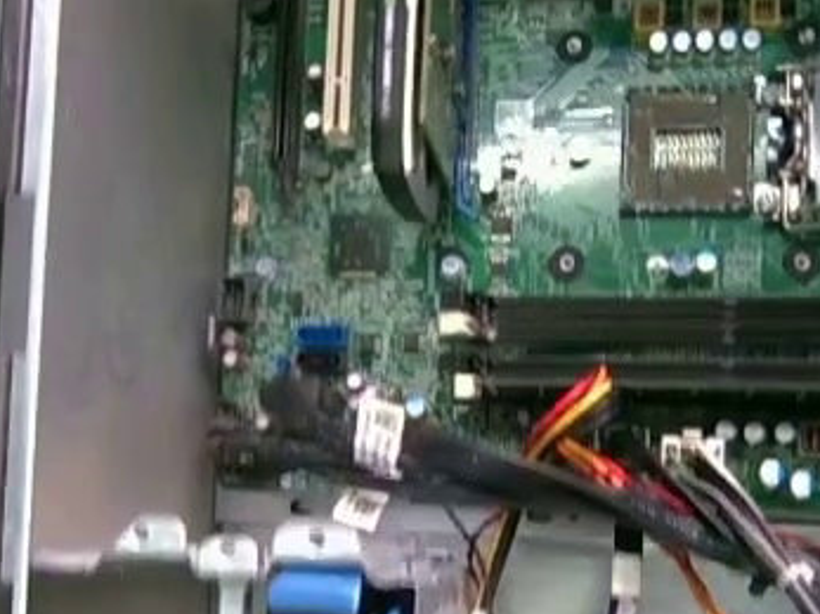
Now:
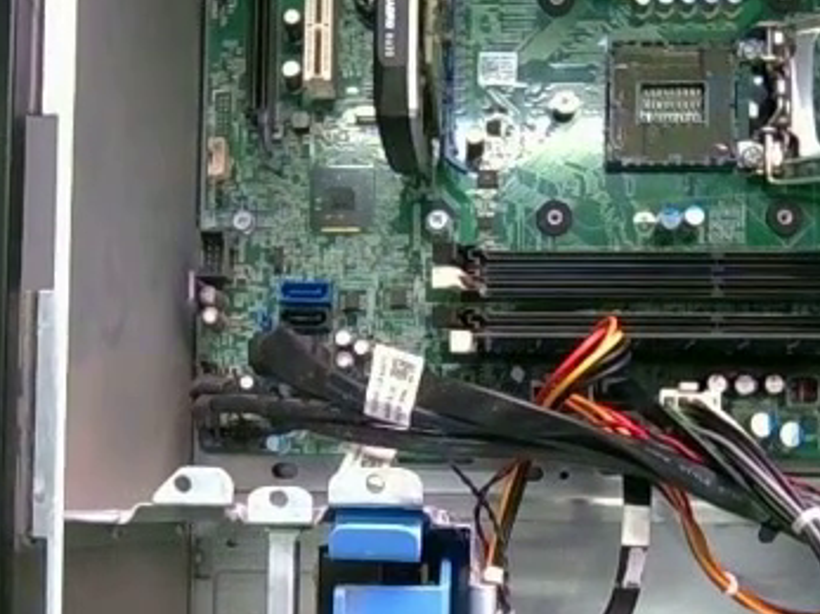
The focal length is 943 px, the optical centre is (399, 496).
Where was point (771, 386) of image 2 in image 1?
[781, 434]
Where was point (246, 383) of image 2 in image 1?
[262, 424]
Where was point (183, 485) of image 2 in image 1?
[142, 533]
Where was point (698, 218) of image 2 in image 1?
[710, 263]
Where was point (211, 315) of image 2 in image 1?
[231, 357]
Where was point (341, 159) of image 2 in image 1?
[359, 206]
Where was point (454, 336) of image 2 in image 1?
[459, 381]
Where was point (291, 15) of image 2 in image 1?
[315, 70]
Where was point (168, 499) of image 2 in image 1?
[130, 547]
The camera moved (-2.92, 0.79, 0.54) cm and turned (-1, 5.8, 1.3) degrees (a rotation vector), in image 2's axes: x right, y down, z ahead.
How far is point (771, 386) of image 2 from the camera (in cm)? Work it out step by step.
Same point in image 1: (781, 434)
Lens distortion: small
With the camera's turn undone = (781, 434) rotated by (1, -5.8, -1.3) degrees = (673, 413)
Disparity in x = 673 - 771 = -98 px
Pixels from centre = 673 - 399 = 274 px
Depth = (focal length · move right - pixels from centre · move ahead) / disparity = (943 · (-2.92) - 274 · 0.54) / (-98) = (-2753.56 - 147.96) / (-98) = -2901.52 / (-98) = 29.6 cm
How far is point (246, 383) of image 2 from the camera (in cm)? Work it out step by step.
Same point in image 1: (262, 424)
Lens distortion: small
With the camera's turn undone = (262, 424) rotated by (1, -5.8, -1.3) degrees = (161, 410)
Disparity in x = 161 - 246 = -85 px
Pixels from centre = 161 - 399 = -238 px
Depth = (focal length · move right - pixels from centre · move ahead) / disparity = (943 · (-2.92) - (-238) · 0.54) / (-85) = (-2753.56 - (-128.52)) / (-85) = -2625.04 / (-85) = 30.9 cm
